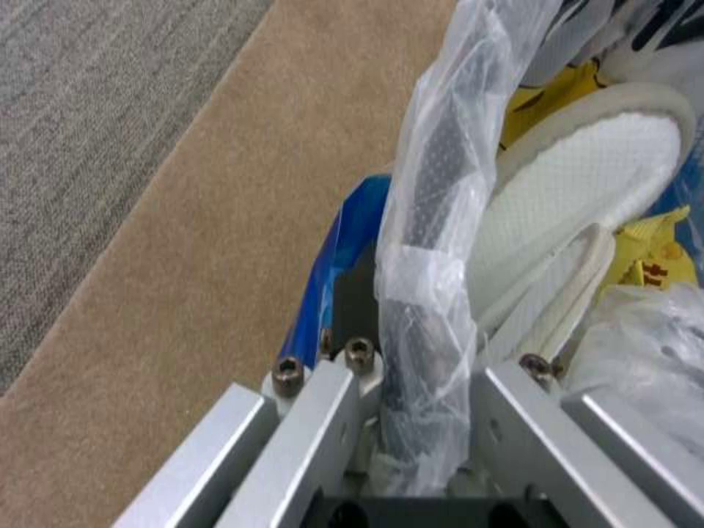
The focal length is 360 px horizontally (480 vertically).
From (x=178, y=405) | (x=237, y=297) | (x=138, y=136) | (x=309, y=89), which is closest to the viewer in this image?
(x=178, y=405)

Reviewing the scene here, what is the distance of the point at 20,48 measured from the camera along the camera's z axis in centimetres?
47.7

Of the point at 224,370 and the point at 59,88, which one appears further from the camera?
the point at 59,88

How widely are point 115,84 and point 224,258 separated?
25.4 cm

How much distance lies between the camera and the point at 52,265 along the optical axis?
1.323 feet

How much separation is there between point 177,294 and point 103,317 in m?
0.08

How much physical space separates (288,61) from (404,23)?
234mm

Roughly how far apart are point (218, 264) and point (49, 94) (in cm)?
28.8

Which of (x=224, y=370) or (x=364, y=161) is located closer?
(x=224, y=370)

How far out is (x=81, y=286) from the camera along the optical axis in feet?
1.30

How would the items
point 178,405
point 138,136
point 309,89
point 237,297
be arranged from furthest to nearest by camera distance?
point 309,89
point 138,136
point 237,297
point 178,405

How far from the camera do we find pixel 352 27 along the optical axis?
2.036 ft

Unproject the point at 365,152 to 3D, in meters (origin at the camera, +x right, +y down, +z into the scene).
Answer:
(0.021, -0.130, 0.543)

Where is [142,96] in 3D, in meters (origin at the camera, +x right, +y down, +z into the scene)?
(-0.292, -0.179, 0.497)

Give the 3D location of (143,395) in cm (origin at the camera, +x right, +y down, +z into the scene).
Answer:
(-22.1, 10.2, 37.8)

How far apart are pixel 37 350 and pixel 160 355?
117 millimetres

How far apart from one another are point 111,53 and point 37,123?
12.1cm

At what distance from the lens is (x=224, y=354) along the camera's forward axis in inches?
16.14

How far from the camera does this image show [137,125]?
1.582 ft

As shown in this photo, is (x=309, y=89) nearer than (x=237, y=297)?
No

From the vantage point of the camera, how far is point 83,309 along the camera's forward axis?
1.281 ft

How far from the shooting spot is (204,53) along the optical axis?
0.54m

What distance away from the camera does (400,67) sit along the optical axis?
618 mm
